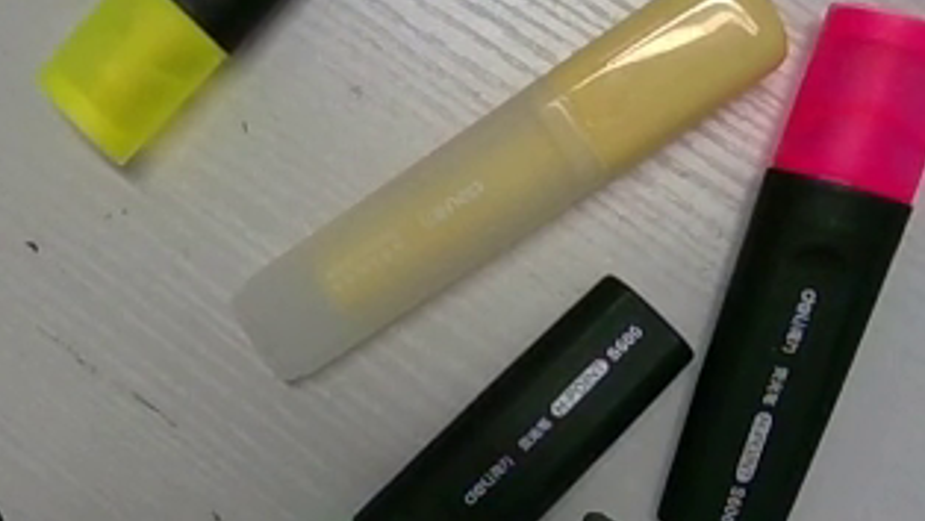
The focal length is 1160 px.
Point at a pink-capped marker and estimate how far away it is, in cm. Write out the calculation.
Pixel: (882, 69)
Endpoints: (740, 254), (877, 301)
Span in the image = √((877 - 740)² + (301 - 254)²) = 145 px
Physical span ≈ 2.6 cm
Depth = focal length · physical span / span in the image = 1160 · 2.6 / 145 = 20.8 cm
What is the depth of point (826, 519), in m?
0.234
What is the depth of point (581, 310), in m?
0.228
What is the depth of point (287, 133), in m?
0.242
